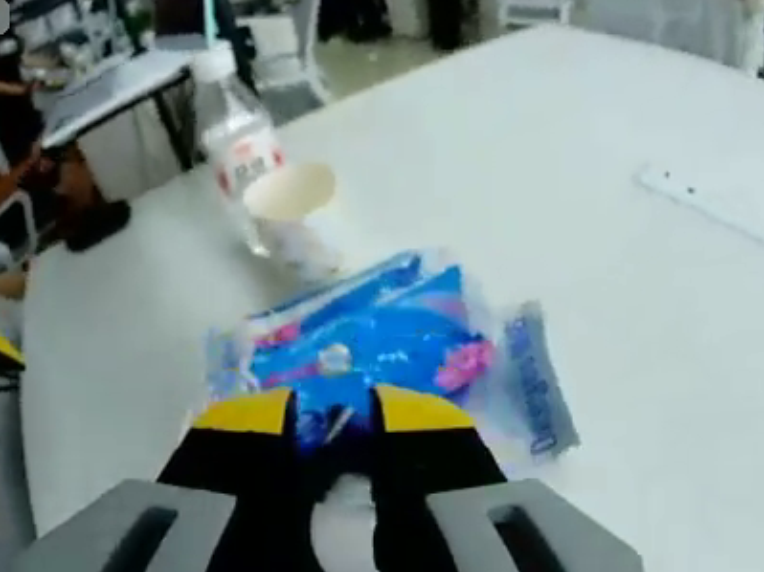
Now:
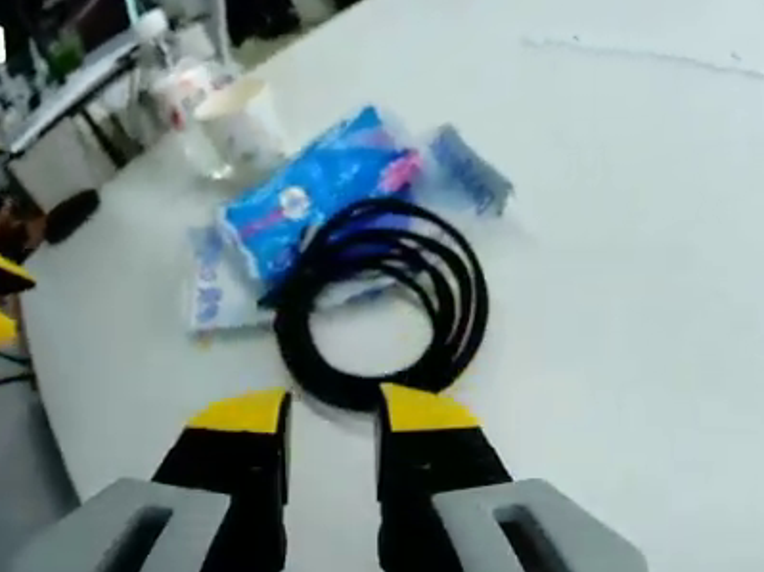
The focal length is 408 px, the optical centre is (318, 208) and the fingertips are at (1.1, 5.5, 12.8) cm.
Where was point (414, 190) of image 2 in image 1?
[474, 392]
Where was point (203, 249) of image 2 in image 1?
[217, 372]
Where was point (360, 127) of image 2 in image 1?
[435, 287]
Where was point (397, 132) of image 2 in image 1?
[474, 308]
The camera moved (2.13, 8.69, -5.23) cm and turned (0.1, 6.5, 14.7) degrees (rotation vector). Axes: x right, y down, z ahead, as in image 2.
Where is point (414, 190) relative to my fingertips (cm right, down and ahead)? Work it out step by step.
Match in image 1: (474, 392)
Lens distortion: too large to triangulate
Estimated depth ≈ 25.0 cm
Right of the camera = (x - centre x) × depth / focal length = (414 - 318) × 25.0 / 408 = 5.9 cm
Down from the camera = (y - centre y) × depth / focal length = (190 - 208) × 25.0 / 408 = -1.1 cm
From the fingertips = (right, down, depth) - fingertips = (5.9, -1.1, 25.0) - (1.1, 5.5, 12.8) = (4.8, -6.6, 12.2) cm
Between the fingers? no
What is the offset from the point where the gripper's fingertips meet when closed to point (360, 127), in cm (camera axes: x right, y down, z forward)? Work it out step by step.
Match in image 1: (435, 287)
Lens distortion: small
Without the rotation = (435, 287) rotated by (-0.1, -6.5, -14.7) degrees = (402, 260)
Disparity in y = 260 - 127 = 133 px
Pixels from centre = 260 - 208 = 52 px
Depth = (focal length × move down - pixels from centre × move ahead) / disparity = (408 × 8.69 - 52 × (-5.23)) / 133 = (3545.52 - (-271.96)) / 133 = 3817.48 / 133 = 28.7 cm
Right of the camera = (x - centre x) × depth / focal length = (360 - 318) × 28.7 / 408 = 3.0 cm
Down from the camera = (y - centre y) × depth / focal length = (127 - 208) × 28.7 / 408 = -5.7 cm
From the fingertips = (right, down, depth) - fingertips = (3.0, -5.7, 28.7) - (1.1, 5.5, 12.8) = (1.9, -11.2, 15.9) cm
Between the fingers? no
